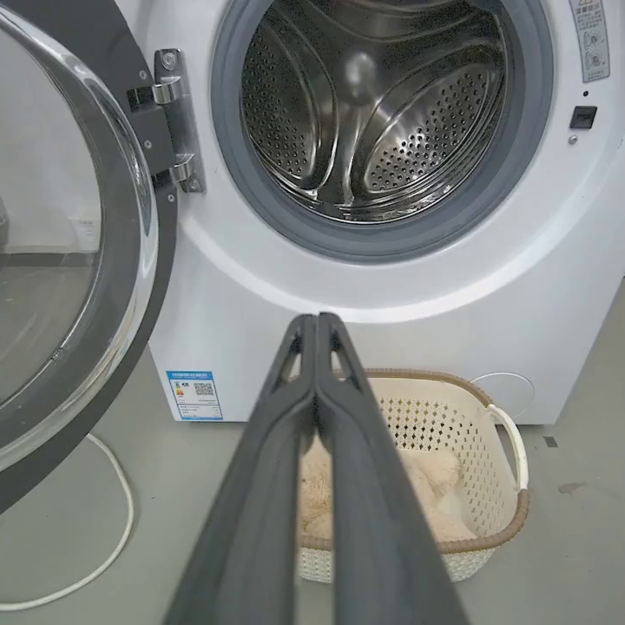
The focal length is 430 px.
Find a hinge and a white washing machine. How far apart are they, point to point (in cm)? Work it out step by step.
Hinge: at (170, 70), depth ≈ 40.4 cm
White washing machine: at (429, 218), depth ≈ 49.9 cm
Offset across the image ≈ 29.8 cm
Depth offset = 49.9 - 40.4 = 9.5 cm
Straight-line distance = √(offset across the image² + depth offset²) = √(29.8² + 9.5²) = 31.3 cm
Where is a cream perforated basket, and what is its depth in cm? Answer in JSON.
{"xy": [440, 411], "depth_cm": 59.8}
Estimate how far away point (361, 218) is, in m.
0.54
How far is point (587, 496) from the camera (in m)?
0.59
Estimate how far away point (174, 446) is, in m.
0.68
